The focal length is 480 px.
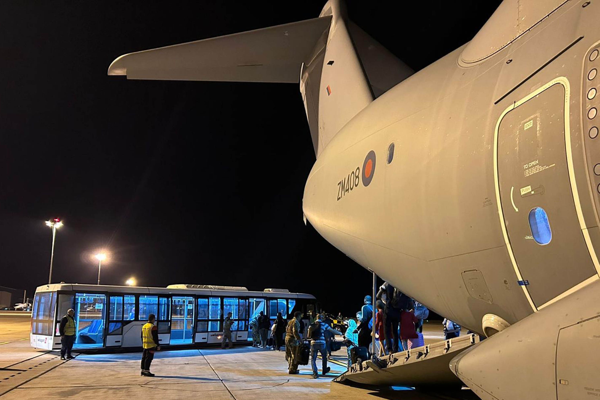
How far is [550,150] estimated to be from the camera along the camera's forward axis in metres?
3.01

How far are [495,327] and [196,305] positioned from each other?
13332mm

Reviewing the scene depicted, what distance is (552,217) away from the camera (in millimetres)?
3016

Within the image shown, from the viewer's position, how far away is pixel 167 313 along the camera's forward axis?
15.4m

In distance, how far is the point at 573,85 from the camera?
9.62 ft

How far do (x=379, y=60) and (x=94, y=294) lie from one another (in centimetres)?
1043

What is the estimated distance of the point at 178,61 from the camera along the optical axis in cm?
768

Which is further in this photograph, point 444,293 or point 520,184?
point 444,293

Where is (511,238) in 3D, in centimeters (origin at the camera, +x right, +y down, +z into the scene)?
(147, 27, 336)

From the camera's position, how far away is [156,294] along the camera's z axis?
15.3 m

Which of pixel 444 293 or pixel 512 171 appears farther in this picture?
pixel 444 293

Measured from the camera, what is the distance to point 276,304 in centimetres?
1778

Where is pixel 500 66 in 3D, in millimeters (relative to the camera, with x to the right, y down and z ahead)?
(1560, -1037, 3758)

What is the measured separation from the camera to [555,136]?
2.98m

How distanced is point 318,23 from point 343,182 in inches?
153

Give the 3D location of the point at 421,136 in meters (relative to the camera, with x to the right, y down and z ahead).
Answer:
(1.08, -0.57, 4.31)

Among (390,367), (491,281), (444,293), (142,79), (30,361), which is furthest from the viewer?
(30,361)

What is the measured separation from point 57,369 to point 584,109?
11.2 m

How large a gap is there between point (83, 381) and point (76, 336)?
607 centimetres

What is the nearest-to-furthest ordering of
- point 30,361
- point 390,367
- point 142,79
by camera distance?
1. point 390,367
2. point 142,79
3. point 30,361

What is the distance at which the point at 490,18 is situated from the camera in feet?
14.3

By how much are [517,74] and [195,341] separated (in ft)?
47.3

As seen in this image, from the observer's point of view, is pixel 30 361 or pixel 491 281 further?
pixel 30 361
